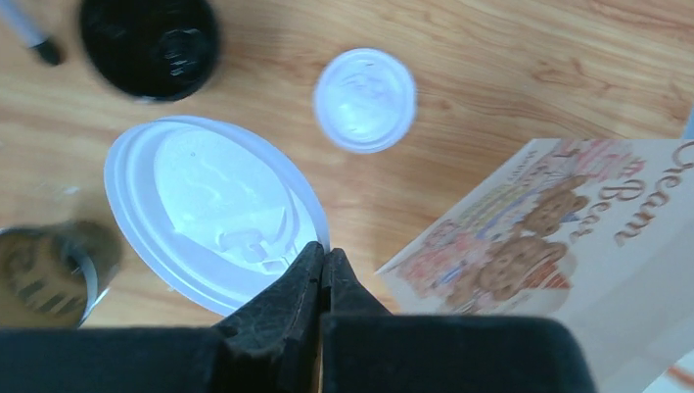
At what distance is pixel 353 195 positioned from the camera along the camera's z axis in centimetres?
41.0

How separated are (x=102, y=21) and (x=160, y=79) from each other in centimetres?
5.0

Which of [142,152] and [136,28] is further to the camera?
[136,28]

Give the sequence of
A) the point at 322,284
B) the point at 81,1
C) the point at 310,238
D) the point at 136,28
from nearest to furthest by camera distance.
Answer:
the point at 322,284
the point at 310,238
the point at 81,1
the point at 136,28

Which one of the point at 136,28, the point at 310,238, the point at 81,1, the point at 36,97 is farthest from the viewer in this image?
the point at 36,97

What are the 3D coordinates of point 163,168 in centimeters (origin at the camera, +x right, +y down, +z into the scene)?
(-7.0, -1.1, 16.0)

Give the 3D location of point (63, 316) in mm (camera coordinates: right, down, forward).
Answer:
(-217, 91, 314)

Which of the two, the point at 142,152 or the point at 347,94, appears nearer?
the point at 142,152

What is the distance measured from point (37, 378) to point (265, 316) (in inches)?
2.03

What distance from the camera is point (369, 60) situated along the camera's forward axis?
37.6cm

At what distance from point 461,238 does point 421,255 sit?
0.042 metres

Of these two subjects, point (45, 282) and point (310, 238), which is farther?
point (45, 282)

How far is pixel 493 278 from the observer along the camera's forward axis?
11.25 inches

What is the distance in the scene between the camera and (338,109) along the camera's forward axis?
38.4 cm

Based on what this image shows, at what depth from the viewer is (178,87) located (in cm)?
28.7

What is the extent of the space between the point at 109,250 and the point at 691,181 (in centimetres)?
43.4

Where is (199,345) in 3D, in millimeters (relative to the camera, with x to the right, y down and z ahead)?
(-12, 12, 35)

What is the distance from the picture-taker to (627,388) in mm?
165

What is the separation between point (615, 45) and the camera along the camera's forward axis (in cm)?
42.2

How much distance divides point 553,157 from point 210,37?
29.4 cm

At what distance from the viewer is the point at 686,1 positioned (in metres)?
0.425

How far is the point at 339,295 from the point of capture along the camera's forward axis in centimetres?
9.4

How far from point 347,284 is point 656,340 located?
0.503 feet
